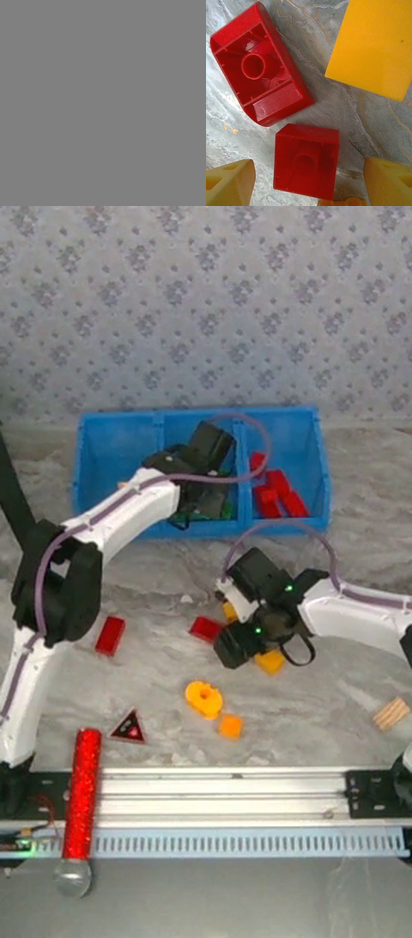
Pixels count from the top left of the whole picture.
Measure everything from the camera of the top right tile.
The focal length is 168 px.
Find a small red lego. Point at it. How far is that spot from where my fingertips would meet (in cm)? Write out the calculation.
Where the fingertips would meet: pixel (309, 166), depth: about 9.3 cm
Small red lego: pixel (306, 161), depth: about 8.7 cm
Forward = object depth - fingertip depth = 8.7 - 9.3 = -0.6 cm
Right of the fingertips: about -0.2 cm
Down from the fingertips: about -0.5 cm
Straight-line distance = sqrt(forward^2 + right^2 + down^2) = sqrt((-0.6)^2 + (-0.2)^2 + (-0.5)^2) = 0.8 cm
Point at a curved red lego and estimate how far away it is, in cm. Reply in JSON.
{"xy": [260, 88], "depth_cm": 9.2}
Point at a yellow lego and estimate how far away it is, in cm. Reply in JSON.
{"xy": [384, 43], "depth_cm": 6.2}
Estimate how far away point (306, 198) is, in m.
0.113
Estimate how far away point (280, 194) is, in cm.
11.6
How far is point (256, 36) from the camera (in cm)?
8.5
